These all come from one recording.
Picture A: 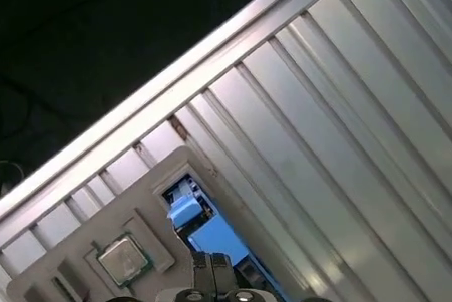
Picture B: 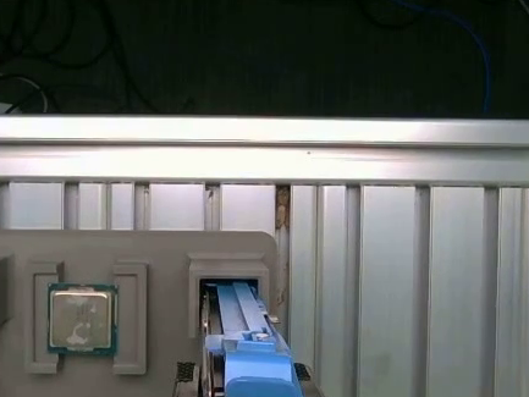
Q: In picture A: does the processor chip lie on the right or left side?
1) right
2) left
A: 2) left
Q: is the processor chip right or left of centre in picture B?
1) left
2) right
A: 1) left
